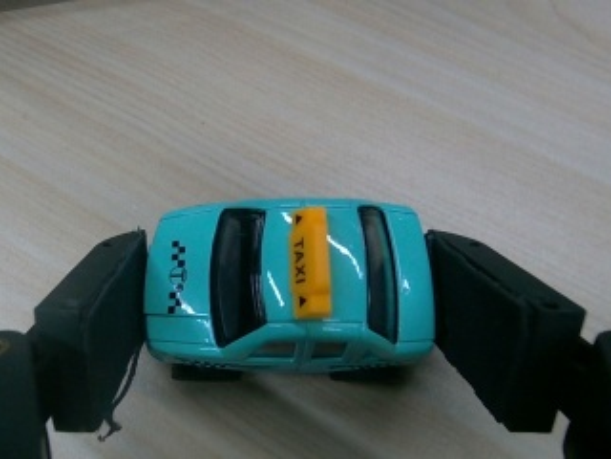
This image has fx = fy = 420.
What would you say the width of the teal toy taxi is? Report lengths in millimeters. Answer in JSON.
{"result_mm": 33}
How long is the teal toy taxi physically? Report lengths in millimeters. Answer in JSON.
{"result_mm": 57}
How far is the teal toy taxi from where the picture was taken? Report lengths in millimeters. Answer in JSON.
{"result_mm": 76}
